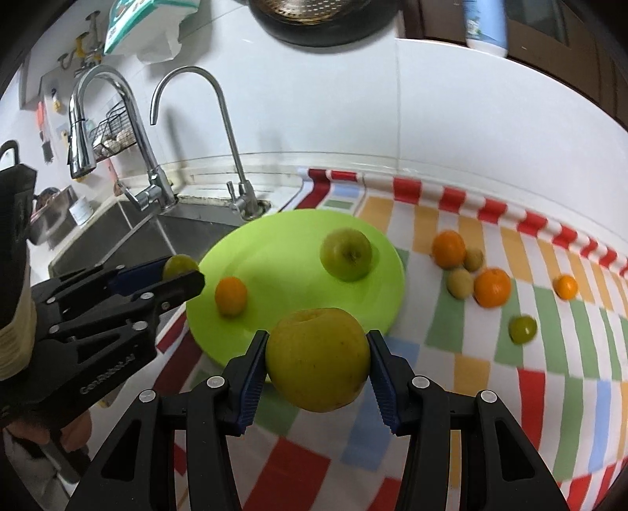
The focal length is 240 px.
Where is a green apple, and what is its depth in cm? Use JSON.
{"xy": [345, 249], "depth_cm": 21.4}
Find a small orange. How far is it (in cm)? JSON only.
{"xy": [491, 286], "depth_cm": 18.4}
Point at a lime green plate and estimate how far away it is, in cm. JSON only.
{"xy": [271, 254], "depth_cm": 28.1}
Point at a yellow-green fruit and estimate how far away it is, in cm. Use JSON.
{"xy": [317, 350], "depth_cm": 8.7}
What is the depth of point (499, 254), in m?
0.247
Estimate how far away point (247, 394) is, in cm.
7.1
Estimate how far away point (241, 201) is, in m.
0.353
